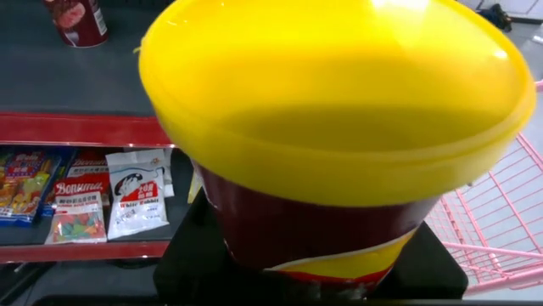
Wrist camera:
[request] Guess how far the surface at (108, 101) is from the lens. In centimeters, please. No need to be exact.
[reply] 35 centimeters
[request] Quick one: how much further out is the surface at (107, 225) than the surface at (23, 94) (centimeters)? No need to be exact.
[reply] 32 centimeters
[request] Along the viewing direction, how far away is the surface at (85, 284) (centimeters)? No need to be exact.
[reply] 95 centimeters
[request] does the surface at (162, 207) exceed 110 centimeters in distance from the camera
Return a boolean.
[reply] false
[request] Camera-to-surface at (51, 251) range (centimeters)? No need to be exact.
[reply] 64 centimeters
